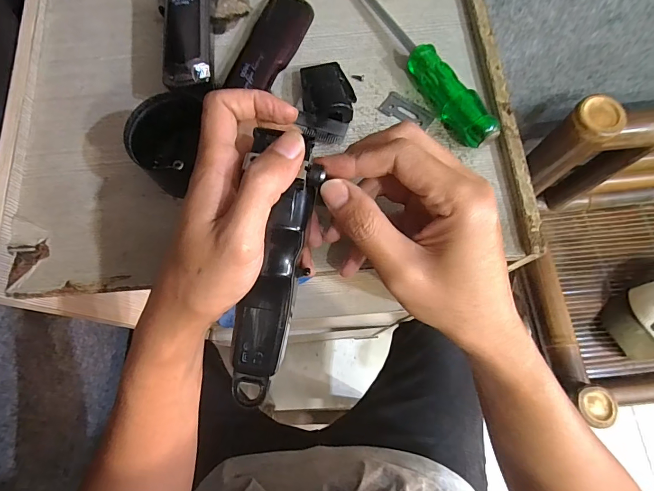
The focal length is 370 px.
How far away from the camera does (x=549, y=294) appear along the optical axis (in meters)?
0.723

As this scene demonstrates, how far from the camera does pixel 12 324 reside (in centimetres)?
41.0

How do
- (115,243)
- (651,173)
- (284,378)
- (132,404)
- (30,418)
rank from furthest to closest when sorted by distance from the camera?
(284,378) > (651,173) > (30,418) > (115,243) > (132,404)

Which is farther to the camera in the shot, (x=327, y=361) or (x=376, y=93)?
(x=327, y=361)

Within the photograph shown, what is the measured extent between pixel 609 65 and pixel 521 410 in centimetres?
56.9

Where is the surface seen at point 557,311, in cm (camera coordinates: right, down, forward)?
(42.3, 12.2, 70.8)

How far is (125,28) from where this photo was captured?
0.328 m

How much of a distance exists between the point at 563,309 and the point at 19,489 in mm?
849

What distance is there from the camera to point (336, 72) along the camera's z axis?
299 millimetres

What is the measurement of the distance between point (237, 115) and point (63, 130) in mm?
182

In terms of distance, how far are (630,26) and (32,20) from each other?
68.7 cm

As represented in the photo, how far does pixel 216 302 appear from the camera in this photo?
7.92 inches

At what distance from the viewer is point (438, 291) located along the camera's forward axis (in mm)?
206

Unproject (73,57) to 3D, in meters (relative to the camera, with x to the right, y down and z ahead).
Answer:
(-0.221, -0.163, 0.318)

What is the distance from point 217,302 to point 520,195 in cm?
22.3

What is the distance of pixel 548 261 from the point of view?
2.429ft

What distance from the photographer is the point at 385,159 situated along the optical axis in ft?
0.662

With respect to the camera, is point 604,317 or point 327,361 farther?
point 327,361

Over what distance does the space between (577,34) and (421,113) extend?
1.252 feet

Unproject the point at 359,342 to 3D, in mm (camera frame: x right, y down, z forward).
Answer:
(94, 292, 1118)

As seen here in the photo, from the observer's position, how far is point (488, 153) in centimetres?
29.3

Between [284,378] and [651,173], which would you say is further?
[284,378]

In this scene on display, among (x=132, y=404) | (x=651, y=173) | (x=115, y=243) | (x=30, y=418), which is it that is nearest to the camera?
(x=132, y=404)
